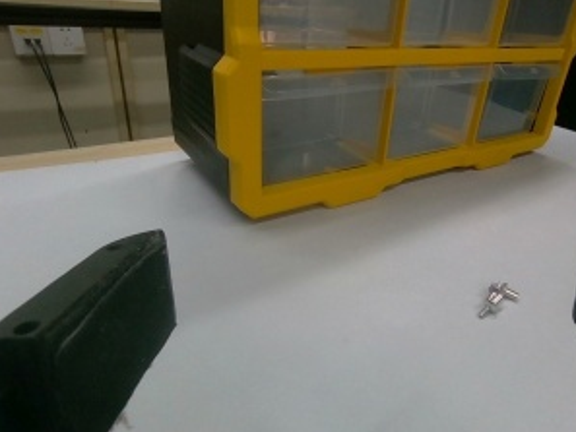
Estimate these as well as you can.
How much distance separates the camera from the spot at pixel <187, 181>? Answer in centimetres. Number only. 37.1
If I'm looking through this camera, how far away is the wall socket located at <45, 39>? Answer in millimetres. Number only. 1194
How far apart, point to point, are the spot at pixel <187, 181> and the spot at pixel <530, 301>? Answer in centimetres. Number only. 27.9
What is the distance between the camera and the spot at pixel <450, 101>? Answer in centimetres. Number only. 37.5
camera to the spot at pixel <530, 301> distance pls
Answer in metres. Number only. 0.244
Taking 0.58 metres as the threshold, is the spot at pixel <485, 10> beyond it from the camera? No
